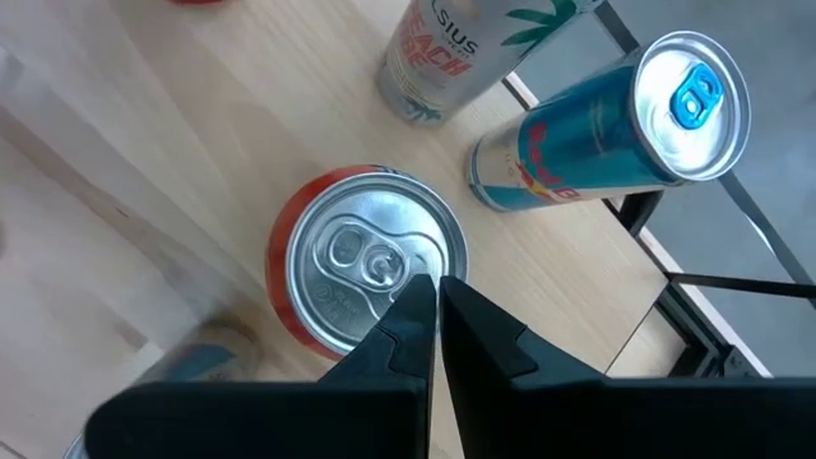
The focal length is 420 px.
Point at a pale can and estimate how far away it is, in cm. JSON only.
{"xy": [463, 40], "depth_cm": 15.5}
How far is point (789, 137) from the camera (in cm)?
164.4
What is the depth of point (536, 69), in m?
1.33
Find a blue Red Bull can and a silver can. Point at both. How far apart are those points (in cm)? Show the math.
Blue Red Bull can: at (641, 131), depth: about 13.4 cm
Silver can: at (366, 231), depth: about 12.6 cm
Offset in the image plane: about 9.5 cm
Depth offset = 13.4 - 12.6 = 0.8 cm
Straight-line distance = sqrt(offset in the image plane^2 + depth offset^2) = sqrt(9.5^2 + 0.8^2) = 9.5 cm
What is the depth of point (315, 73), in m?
0.24
